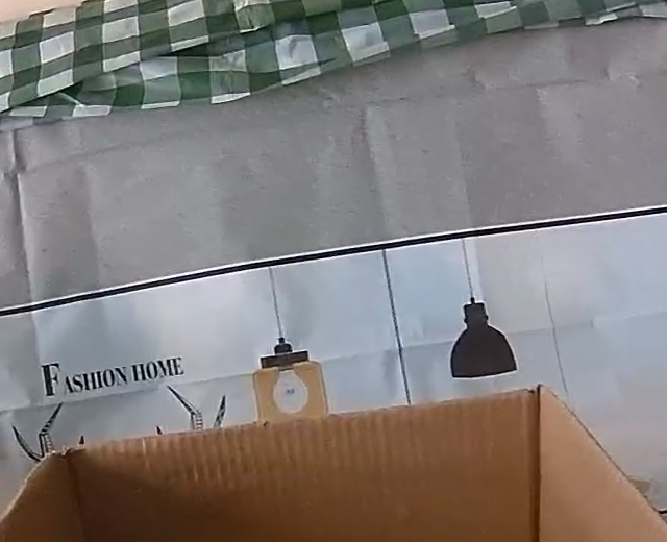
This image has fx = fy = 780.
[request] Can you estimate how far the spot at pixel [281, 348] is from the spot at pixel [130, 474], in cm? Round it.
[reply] 27 cm
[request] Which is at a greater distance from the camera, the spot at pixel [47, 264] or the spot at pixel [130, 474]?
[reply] The spot at pixel [47, 264]
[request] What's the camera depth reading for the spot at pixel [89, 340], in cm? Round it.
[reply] 67 cm
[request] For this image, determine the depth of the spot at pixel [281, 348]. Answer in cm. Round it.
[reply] 67 cm
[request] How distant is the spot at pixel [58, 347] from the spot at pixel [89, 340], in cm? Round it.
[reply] 3 cm
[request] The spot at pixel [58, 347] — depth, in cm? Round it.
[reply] 67 cm
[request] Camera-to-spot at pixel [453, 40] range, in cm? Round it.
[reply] 68 cm
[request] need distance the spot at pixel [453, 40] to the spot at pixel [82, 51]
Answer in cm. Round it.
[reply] 34 cm
